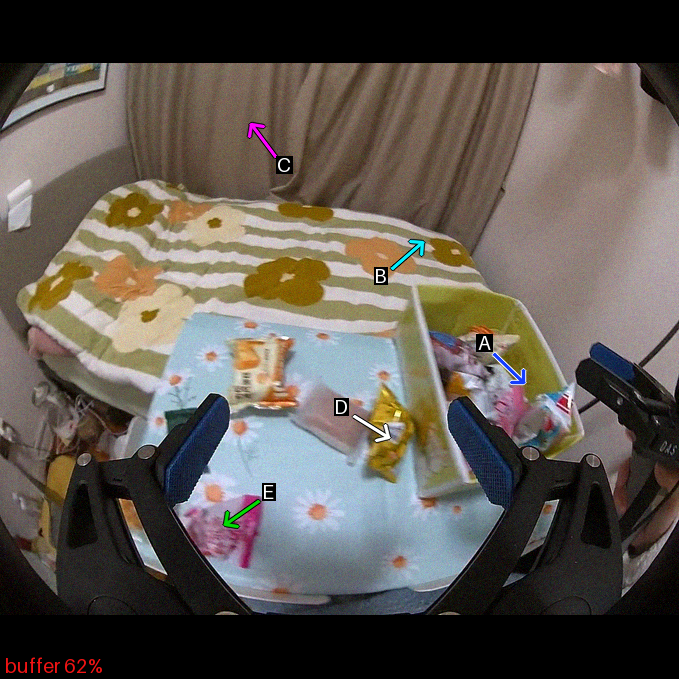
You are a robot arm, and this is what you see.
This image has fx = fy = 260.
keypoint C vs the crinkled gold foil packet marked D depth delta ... 0.697 m
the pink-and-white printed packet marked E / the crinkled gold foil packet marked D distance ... 0.227 m
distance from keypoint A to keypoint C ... 1.521 m
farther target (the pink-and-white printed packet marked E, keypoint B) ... keypoint B
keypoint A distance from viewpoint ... 0.407 m
